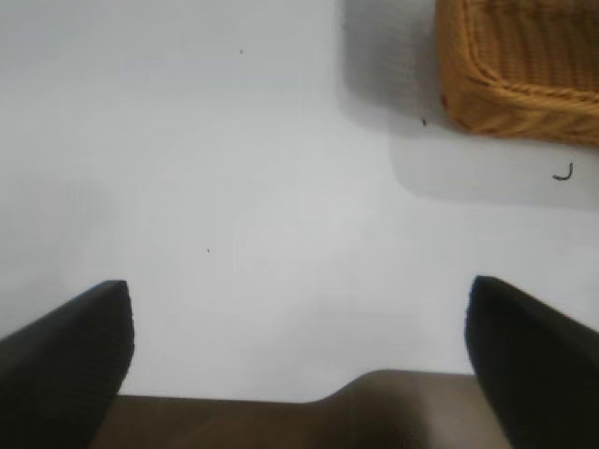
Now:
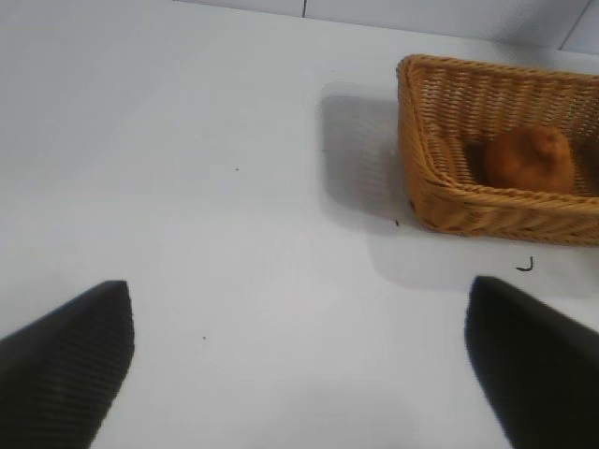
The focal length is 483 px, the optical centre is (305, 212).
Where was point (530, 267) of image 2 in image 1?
[567, 176]
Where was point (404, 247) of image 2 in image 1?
[430, 149]
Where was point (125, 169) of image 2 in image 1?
[111, 48]
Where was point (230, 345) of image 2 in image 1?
[234, 257]
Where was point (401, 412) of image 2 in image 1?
[412, 329]
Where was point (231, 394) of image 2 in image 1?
[236, 308]
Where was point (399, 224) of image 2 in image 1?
[426, 124]
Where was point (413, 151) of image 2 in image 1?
[453, 36]
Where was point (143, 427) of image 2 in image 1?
[145, 339]
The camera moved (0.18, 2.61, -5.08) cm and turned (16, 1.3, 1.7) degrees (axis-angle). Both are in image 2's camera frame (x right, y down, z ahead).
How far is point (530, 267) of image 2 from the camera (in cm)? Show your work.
In image 1: (567, 176)
Lens distortion: small
Corrected for the turn = (567, 176) rotated by (-16, -1.3, -1.7) degrees = (558, 304)
Shift in y = 304 − 267 = 37 px
Pixels from centre = 304 − 212 = 92 px
Depth = (focal length × move down − pixels from centre × move ahead) / shift = (483 × 2.61 − 92 × (-5.08)) / 37 = (1260.63 − (-467.36)) / 37 = 1727.99 / 37 = 46.7 cm
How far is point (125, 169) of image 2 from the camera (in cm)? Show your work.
In image 1: (111, 48)
Lens distortion: small
Corrected for the turn = (111, 48) rotated by (-16, -1.3, -1.7) degrees = (106, 194)
Shift in y = 194 − 169 = 25 px
Pixels from centre = 194 − 212 = -18 px
Depth = (focal length × move down − pixels from centre × move ahead) / shift = (483 × 2.61 − (-18) × (-5.08)) / 25 = (1260.63 − 91.44) / 25 = 1169.19 / 25 = 46.8 cm
